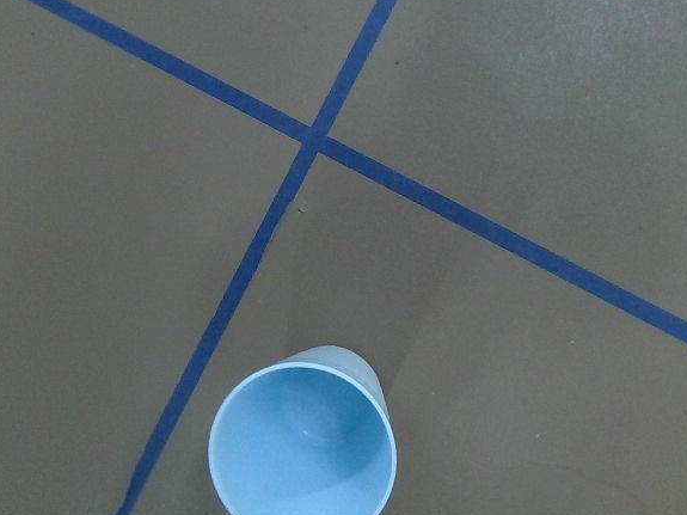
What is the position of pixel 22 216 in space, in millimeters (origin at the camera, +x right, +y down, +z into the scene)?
(-187, -24, 325)

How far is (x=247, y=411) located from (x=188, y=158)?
0.14 metres

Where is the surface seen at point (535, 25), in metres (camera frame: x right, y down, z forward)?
(0.101, -0.122, 0.285)

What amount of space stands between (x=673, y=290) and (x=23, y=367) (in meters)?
0.37

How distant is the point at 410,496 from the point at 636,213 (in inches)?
7.67

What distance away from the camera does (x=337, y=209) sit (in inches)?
11.93

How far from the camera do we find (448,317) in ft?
0.98

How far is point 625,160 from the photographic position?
283 millimetres

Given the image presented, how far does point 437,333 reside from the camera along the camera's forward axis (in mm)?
300

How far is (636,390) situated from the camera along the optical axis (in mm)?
288

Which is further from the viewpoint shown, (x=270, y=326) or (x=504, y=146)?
(x=270, y=326)

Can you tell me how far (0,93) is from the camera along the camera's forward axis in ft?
1.06

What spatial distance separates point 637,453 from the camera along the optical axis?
0.29m

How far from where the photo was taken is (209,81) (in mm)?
308

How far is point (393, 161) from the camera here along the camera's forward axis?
298 mm

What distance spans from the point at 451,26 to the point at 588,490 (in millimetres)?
259

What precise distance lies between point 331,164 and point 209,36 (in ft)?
0.33

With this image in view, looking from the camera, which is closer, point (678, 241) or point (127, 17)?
point (678, 241)

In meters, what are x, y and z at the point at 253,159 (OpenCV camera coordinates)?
(-0.050, -0.055, 0.307)

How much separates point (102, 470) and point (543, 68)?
1.098ft
